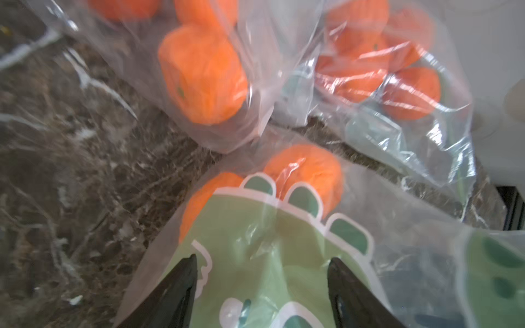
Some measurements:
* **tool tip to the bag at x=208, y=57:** 12.7 centimetres.
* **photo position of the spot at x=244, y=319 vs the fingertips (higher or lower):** Lower.
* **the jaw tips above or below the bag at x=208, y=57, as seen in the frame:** Below.
